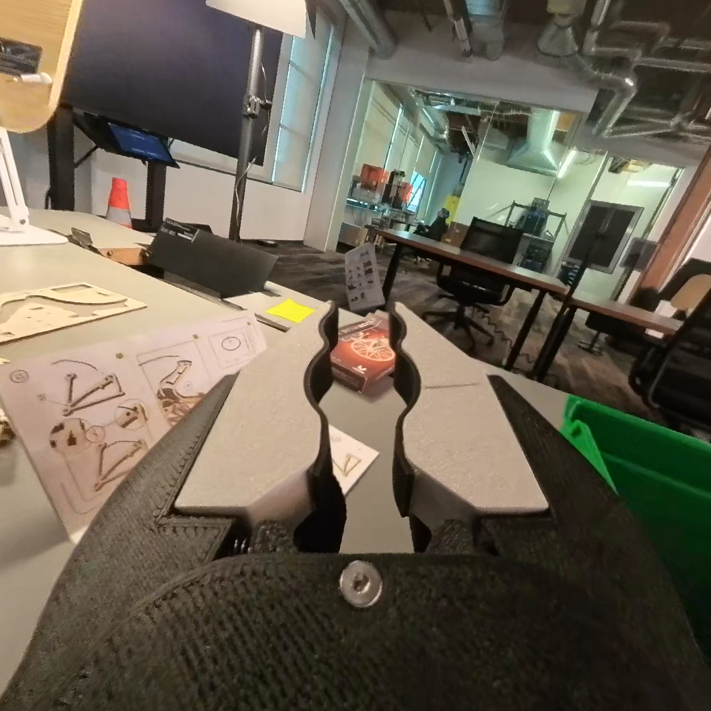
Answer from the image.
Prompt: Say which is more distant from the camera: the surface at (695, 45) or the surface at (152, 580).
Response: The surface at (695, 45).

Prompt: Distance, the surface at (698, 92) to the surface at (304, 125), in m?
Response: ~4.49 metres.

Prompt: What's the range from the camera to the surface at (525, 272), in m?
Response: ~2.19 metres.

